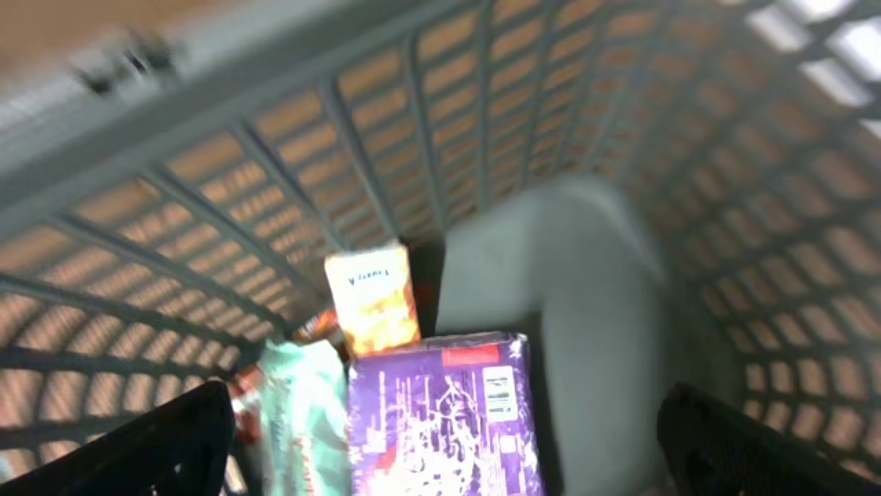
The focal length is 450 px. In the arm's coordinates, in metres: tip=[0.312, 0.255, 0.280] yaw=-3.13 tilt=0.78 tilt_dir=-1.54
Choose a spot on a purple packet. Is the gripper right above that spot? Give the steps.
Purple packet: at (439, 412)
Spot straight below the gripper: (446, 400)
Offset right in the picture ~ -0.005 m
Offset up in the picture ~ -0.007 m
Picture right, in the arm's axes = (cos(yaw), sin(yaw)) = (cos(-3.13), sin(-3.13)) = (-1.000, -0.012)
Picture up, in the arm's axes = (-sin(yaw), cos(yaw)) = (0.012, -1.000)
Move = offset right * picture right + offset up * picture up = -0.005 * (-1.000, -0.012) + (-0.007) * (0.012, -1.000) = (0.005, 0.007) m
New position = tip + move = (0.312, 0.255) + (0.005, 0.007) = (0.317, 0.262) m
Length of the move = sqrt(0.005**2 + 0.007**2) = 0.009 m
Lined up (within 0.02 m)? 0.009 < 0.02, so yes
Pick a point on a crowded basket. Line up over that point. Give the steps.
Crowded basket: at (412, 152)
Spot straight below the gripper: (446, 400)
Offset right in the picture ~ -0.020 m
Offset up in the picture ~ 0.128 m
Picture right, in the arm's axes = (cos(yaw), sin(yaw)) = (cos(-3.13), sin(-3.13)) = (-1.000, -0.012)
Picture up, in the arm's axes = (-sin(yaw), cos(yaw)) = (0.012, -1.000)
Move = offset right * picture right + offset up * picture up = -0.020 * (-1.000, -0.012) + 0.128 * (0.012, -1.000) = (0.022, -0.128) m
New position = tip + move = (0.312, 0.255) + (0.022, -0.128) = (0.334, 0.127) m
Length of the move = sqrt(0.022**2 + (-0.128)**2) = 0.130 m
Already lined up (within 0.02 m)? 0.130 >= 0.02, so no
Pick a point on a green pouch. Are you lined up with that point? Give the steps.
Green pouch: at (306, 412)
Spot straight below the gripper: (446, 400)
Offset right in the picture ~ -0.094 m
Offset up in the picture ~ -0.009 m
Picture right, in the arm's axes = (cos(yaw), sin(yaw)) = (cos(-3.13), sin(-3.13)) = (-1.000, -0.012)
Picture up, in the arm's axes = (-sin(yaw), cos(yaw)) = (0.012, -1.000)
Move = offset right * picture right + offset up * picture up = -0.094 * (-1.000, -0.012) + (-0.009) * (0.012, -1.000) = (0.094, 0.010) m
New position = tip + move = (0.312, 0.255) + (0.094, 0.010) = (0.406, 0.265) m
Length of the move = sqrt(0.094**2 + 0.010**2) = 0.095 m
Lined up (within 0.02 m)? 0.095 >= 0.02, so no
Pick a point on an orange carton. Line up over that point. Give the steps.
Orange carton: at (375, 298)
Spot straight below the gripper: (446, 400)
Offset right in the picture ~ -0.051 m
Offset up in the picture ~ 0.069 m
Picture right, in the arm's axes = (cos(yaw), sin(yaw)) = (cos(-3.13), sin(-3.13)) = (-1.000, -0.012)
Picture up, in the arm's axes = (-sin(yaw), cos(yaw)) = (0.012, -1.000)
Move = offset right * picture right + offset up * picture up = -0.051 * (-1.000, -0.012) + 0.069 * (0.012, -1.000) = (0.052, -0.068) m
New position = tip + move = (0.312, 0.255) + (0.052, -0.068) = (0.364, 0.187) m
Length of the move = sqrt(0.052**2 + (-0.068)**2) = 0.086 m
Already lined up (within 0.02 m)? 0.086 >= 0.02, so no
